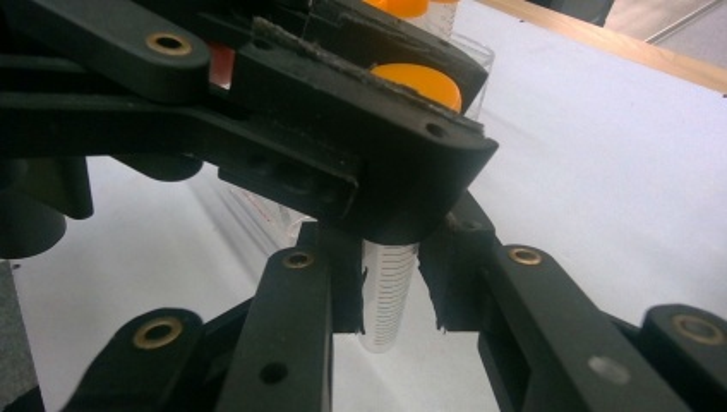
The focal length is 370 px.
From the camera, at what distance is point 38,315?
0.19m

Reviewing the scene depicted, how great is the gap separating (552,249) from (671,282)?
0.06 m

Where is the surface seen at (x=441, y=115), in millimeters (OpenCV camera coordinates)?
(14, -16, 68)

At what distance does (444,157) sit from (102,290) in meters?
0.21

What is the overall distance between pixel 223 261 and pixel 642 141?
1.007 feet

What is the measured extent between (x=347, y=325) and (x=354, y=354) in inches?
4.19

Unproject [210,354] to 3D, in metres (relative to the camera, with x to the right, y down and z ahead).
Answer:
(-0.026, 0.025, 0.063)

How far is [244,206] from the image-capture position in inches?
9.39

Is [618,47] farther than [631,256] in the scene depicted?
Yes

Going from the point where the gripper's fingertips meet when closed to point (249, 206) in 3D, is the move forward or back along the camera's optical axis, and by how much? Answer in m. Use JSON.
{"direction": "forward", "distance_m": 0.126}

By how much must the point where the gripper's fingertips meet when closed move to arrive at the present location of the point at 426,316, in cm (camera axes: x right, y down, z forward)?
(2.3, 5.0, 7.7)

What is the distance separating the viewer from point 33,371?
0.571 feet

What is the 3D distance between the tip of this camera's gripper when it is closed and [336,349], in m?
0.09

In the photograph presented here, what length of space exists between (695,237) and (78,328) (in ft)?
1.14

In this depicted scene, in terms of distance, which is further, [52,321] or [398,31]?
[52,321]

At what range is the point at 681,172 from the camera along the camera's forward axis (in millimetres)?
256

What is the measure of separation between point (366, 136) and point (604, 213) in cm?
22.9

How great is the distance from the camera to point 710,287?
0.20 m

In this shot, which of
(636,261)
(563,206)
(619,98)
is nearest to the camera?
(636,261)

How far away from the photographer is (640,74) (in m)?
0.34

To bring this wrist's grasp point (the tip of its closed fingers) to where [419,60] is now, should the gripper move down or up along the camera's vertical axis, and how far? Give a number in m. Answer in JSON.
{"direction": "up", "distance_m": 0.040}

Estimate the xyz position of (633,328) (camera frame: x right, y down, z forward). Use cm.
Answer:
(4.7, 2.1, 6.4)

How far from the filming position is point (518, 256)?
7.5cm

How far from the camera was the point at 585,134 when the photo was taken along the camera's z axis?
28.3 centimetres

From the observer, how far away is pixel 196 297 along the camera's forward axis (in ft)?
0.65

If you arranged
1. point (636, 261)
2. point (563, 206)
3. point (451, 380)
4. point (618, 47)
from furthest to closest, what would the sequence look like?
point (618, 47), point (563, 206), point (636, 261), point (451, 380)

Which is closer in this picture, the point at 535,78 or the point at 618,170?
the point at 618,170
